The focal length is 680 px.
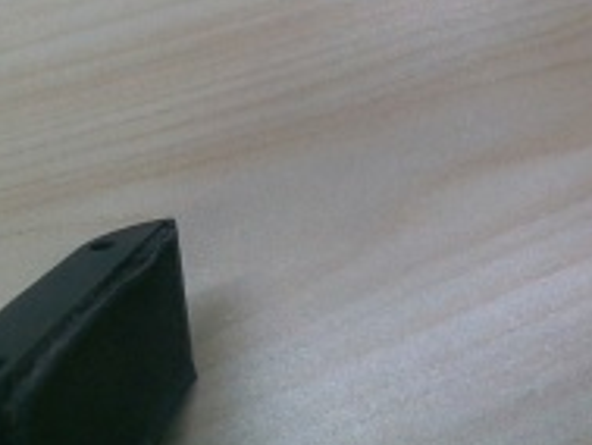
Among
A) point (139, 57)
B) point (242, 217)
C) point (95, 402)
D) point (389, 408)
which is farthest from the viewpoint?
point (139, 57)

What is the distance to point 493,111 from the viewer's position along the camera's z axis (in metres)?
0.15

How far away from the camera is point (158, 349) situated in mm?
93

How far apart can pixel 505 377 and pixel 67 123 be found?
114mm

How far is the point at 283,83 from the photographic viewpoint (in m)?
0.17

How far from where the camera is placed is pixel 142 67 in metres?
0.17

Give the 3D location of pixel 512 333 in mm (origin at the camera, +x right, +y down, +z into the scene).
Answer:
(42, 22, 127)

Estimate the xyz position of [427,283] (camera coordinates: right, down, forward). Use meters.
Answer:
(0.027, 0.012, 0.135)

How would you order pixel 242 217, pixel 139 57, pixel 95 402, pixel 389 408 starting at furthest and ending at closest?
pixel 139 57 > pixel 242 217 > pixel 389 408 > pixel 95 402

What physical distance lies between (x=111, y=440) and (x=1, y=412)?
1.7 cm

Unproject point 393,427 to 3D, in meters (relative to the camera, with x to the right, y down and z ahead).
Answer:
(0.018, 0.037, 0.123)

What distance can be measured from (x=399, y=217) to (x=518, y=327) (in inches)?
1.33

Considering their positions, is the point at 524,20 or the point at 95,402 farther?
the point at 524,20

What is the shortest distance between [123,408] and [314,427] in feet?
0.16

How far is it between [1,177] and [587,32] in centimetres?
14.2

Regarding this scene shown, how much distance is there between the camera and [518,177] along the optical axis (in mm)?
143

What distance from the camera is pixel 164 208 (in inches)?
6.03

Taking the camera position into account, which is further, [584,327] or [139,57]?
[139,57]

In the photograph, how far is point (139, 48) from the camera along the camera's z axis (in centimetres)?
17.6

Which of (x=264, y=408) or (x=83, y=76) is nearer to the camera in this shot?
(x=264, y=408)

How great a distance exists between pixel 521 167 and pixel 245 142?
0.06 metres

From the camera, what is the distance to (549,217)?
13.8 centimetres

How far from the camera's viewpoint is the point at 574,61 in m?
0.16
